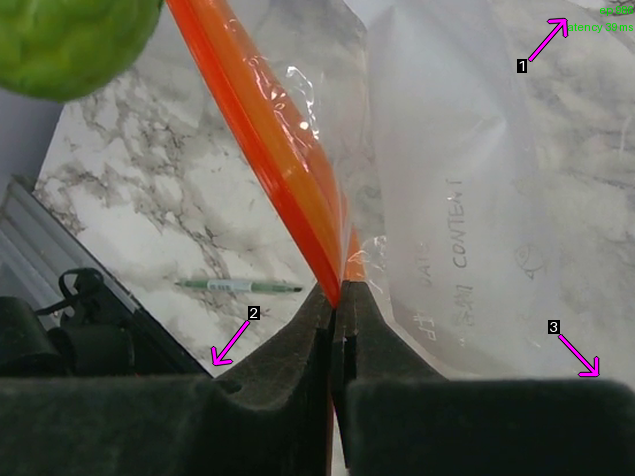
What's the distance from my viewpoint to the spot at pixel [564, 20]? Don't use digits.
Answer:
twenty-eight centimetres
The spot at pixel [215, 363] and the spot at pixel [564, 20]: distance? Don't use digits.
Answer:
thirty-six centimetres
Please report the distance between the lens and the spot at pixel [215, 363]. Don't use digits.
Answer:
forty-three centimetres
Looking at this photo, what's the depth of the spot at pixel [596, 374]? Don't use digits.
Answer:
twenty-six centimetres
